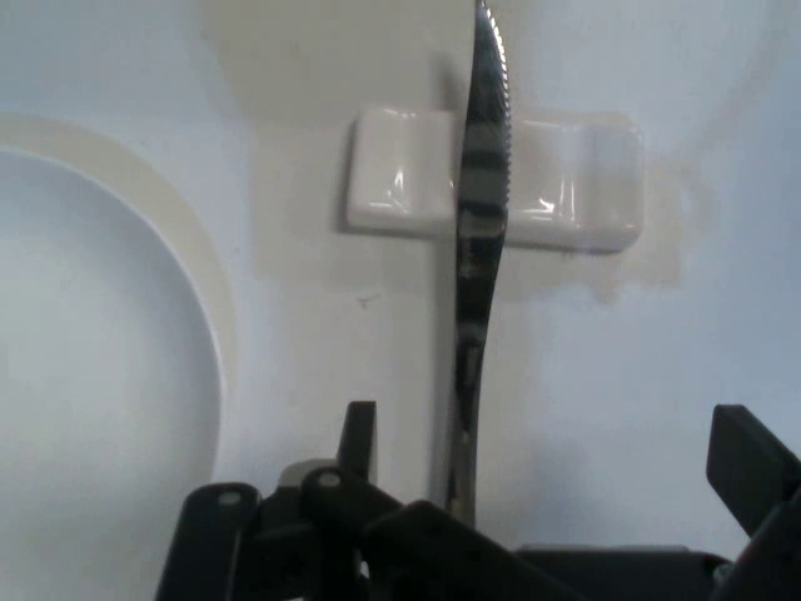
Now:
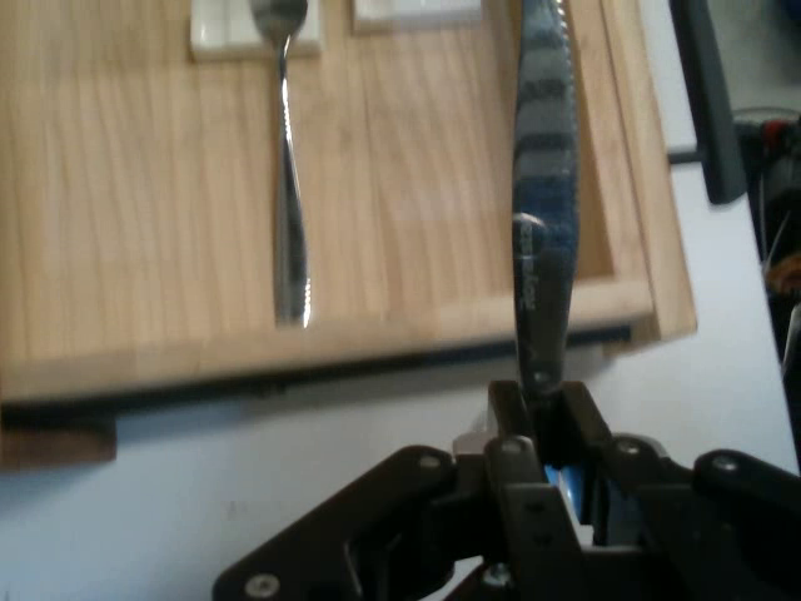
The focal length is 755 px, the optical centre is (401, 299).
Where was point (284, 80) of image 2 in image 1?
out of view
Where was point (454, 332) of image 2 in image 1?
out of view
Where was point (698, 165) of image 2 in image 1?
out of view
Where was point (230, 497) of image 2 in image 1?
out of view
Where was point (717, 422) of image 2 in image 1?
out of view
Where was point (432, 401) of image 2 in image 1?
out of view
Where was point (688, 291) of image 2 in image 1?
out of view
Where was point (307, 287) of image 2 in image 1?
out of view
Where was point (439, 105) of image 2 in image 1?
out of view
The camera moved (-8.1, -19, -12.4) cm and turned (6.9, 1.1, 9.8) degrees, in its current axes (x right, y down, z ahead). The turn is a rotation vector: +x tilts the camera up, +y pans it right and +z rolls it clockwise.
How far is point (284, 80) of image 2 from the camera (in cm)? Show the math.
Same point in image 1: out of view, so can't triangulate
Depth ≈ 44.2 cm
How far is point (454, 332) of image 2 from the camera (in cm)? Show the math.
Same point in image 1: out of view, so can't triangulate
Depth ≈ 33.1 cm
